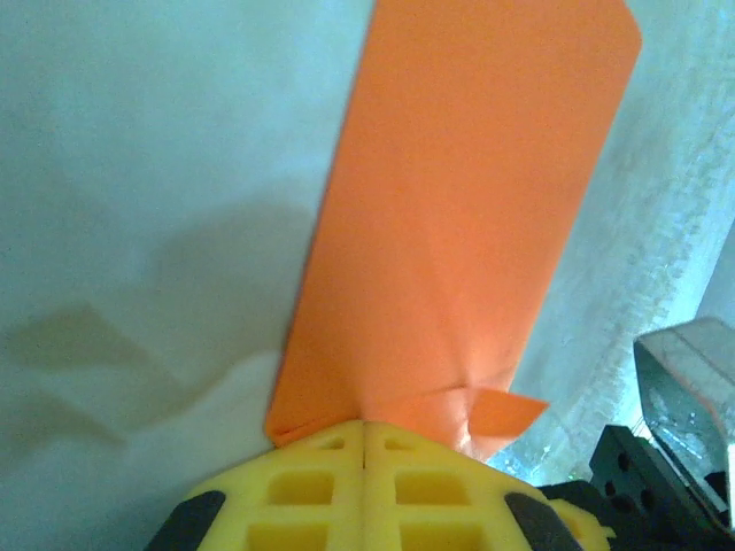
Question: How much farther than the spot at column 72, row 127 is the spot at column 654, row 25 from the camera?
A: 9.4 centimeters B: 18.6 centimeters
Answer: A

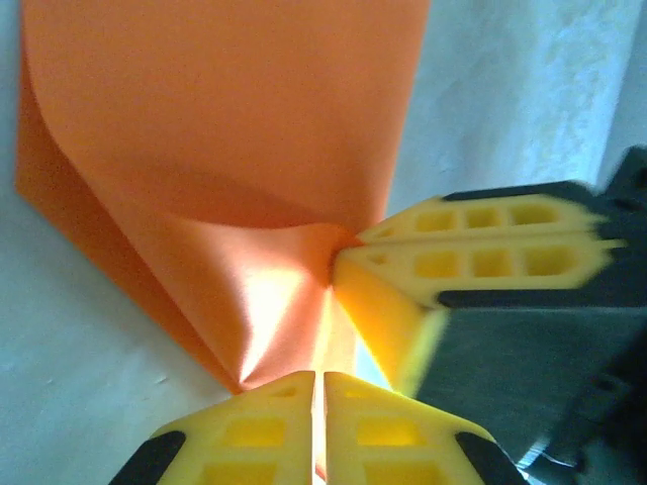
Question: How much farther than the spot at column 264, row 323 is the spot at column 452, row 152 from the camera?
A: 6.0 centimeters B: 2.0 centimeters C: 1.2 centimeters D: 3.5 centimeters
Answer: A

